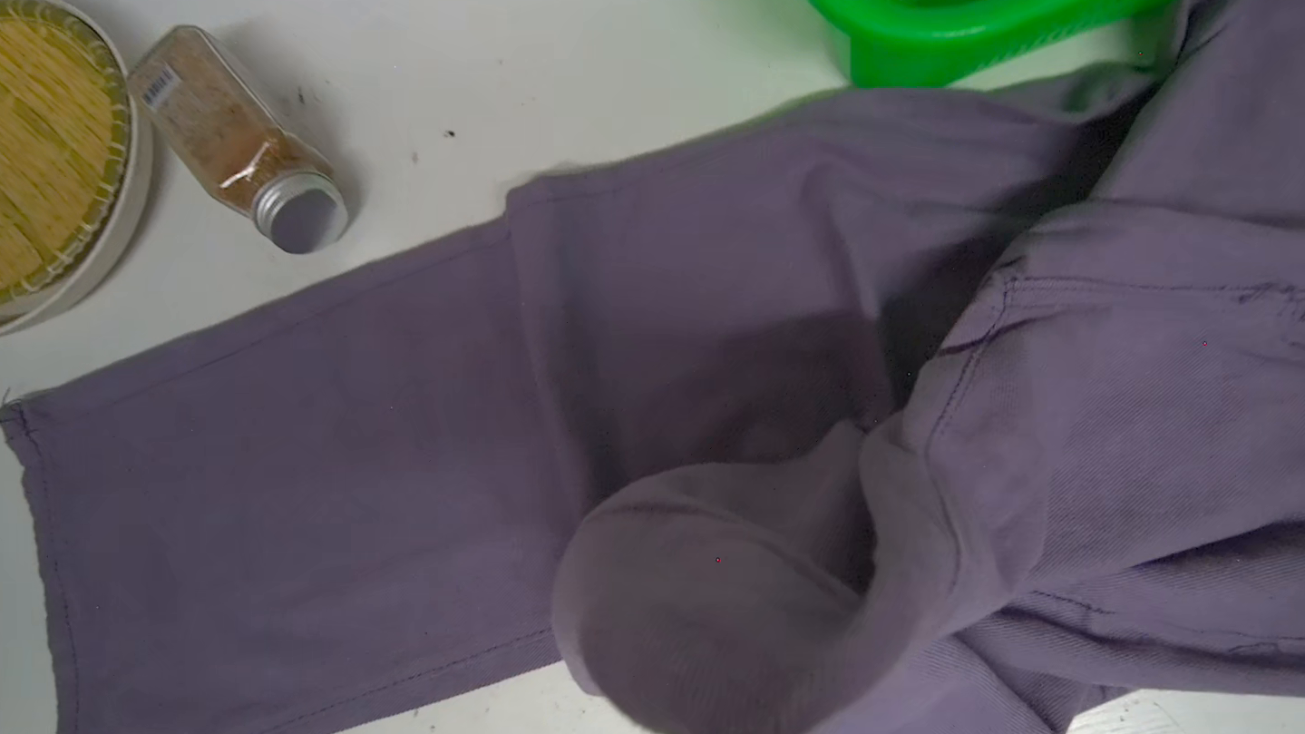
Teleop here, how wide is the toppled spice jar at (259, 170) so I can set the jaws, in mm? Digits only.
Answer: 48
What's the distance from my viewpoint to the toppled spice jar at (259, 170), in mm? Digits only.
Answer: 310
